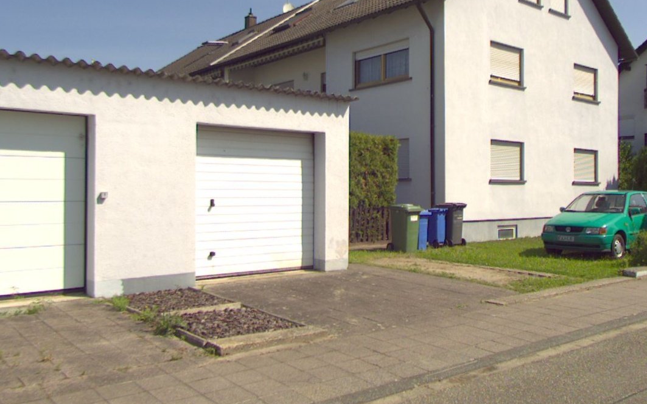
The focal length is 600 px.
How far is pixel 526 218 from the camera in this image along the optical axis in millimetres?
18618

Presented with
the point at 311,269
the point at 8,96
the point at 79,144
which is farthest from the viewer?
the point at 311,269

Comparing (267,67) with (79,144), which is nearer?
(79,144)

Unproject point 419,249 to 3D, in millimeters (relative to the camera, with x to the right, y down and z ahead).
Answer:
(2192, 1041, 13711)

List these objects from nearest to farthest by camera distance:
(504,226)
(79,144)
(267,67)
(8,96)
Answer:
1. (8,96)
2. (79,144)
3. (504,226)
4. (267,67)

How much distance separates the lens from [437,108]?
646 inches

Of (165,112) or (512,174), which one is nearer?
(165,112)

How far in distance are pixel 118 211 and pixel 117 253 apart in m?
0.53

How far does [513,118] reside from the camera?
18101mm

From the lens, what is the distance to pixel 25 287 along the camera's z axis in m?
7.62

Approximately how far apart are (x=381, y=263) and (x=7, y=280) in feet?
20.3

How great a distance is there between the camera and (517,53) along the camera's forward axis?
18391mm

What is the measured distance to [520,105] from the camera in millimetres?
18308

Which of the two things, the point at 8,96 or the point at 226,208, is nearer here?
the point at 8,96

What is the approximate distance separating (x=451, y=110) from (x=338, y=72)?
188 inches

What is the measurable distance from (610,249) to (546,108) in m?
8.18

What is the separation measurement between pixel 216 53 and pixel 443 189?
15.1 m

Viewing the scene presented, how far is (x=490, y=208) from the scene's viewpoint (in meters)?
17.4

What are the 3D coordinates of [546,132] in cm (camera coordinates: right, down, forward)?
(718, -216, 1924)

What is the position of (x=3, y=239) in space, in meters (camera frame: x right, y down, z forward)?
(-3.89, 0.44, 7.45)

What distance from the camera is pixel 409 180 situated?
17.3m

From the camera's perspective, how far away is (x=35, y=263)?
7.66 m

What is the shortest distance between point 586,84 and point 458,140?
7485 mm
